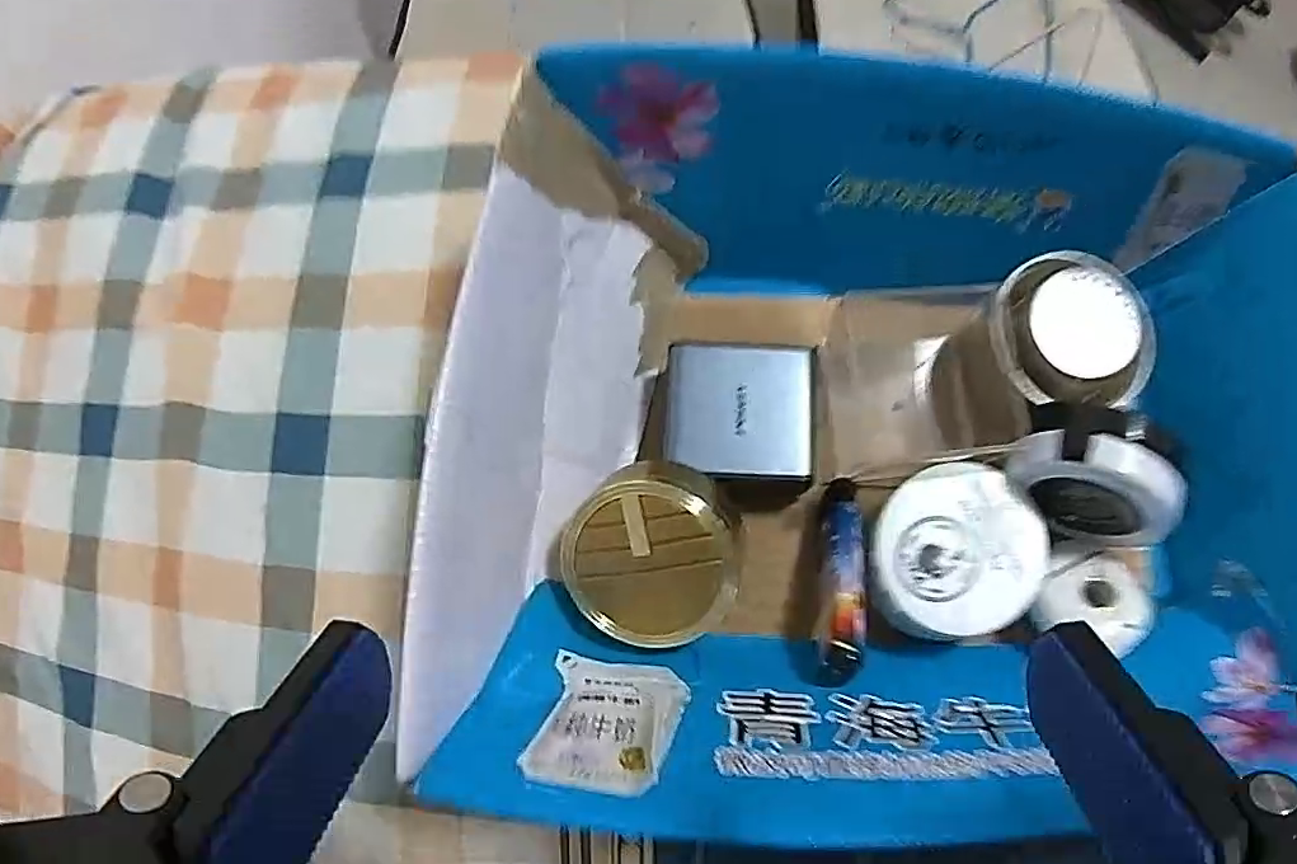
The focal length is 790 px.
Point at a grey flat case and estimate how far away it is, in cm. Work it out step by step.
Position in the image: (738, 405)
Opposite edges: (662, 415), (813, 420)
Span in pixels = sqrt((813 - 662)^2 + (420 - 415)^2) = 151 px
True span: about 5.7 cm
Distance from the camera = focal length * true span / span in pixels = 790 * 5.7 / 151 = 29.8 cm
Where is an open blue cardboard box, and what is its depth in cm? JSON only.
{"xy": [954, 196], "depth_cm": 29.8}
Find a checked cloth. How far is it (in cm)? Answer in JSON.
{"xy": [128, 297], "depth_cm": 35.4}
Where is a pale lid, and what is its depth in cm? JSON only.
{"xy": [1075, 329], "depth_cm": 27.7}
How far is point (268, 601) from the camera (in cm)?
31.0
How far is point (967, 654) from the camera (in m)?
0.29
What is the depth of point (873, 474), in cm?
32.1
